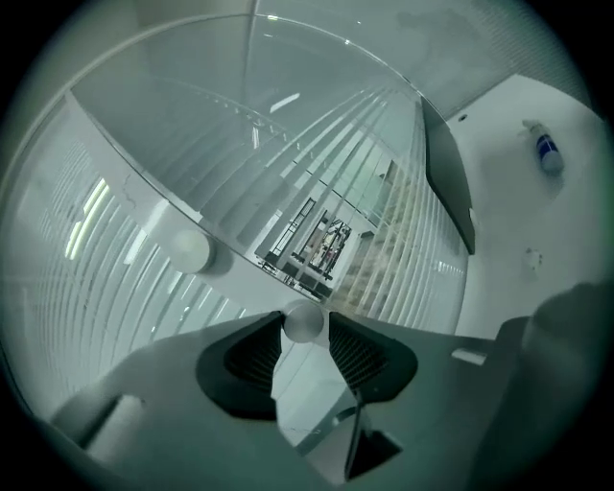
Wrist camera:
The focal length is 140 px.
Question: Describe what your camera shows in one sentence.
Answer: A fisheye view past a gripper's dark jaws shows a glass panel with pale stripes and round knobs, a room visible beyond it, and a spray bottle on a white surface to the right.

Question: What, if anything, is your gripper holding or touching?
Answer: Its jaws are around a round, pale knob, or very close to it.

Question: camera to the round white knob near (304, 323) longer than camera to the spot at pixel (425, 222)?
Answer: nope

Question: How far is the spot at pixel (206, 248) from the spot at pixel (405, 356) in cm?
Answer: 12.0

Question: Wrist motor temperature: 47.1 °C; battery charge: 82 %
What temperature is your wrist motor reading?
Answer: My wrist motor is reading 47.1 °C.

Question: How far does the spot at pixel (425, 222) sit from the spot at pixel (360, 115) in cm?
Answer: 23.6

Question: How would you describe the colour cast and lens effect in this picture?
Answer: Greenish tint, strong fisheye distortion

